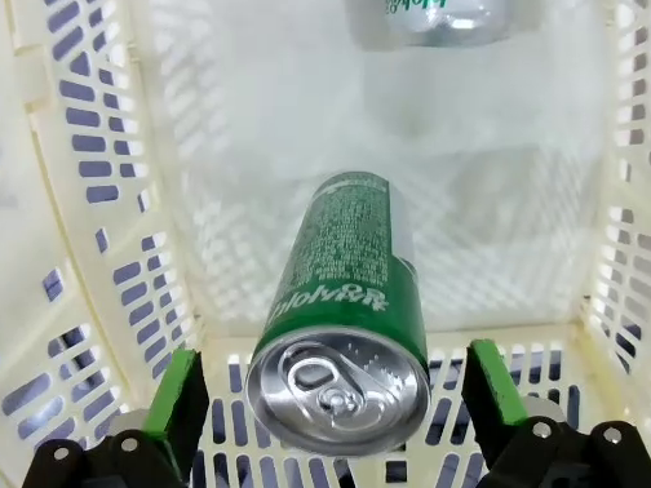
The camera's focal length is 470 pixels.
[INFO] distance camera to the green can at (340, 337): 11.8 centimetres
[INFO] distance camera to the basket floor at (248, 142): 22.9 centimetres
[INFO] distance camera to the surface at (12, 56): 12.4 centimetres
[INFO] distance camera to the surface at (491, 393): 11.1 centimetres
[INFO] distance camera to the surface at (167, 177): 24.0 centimetres
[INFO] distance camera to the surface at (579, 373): 22.5 centimetres
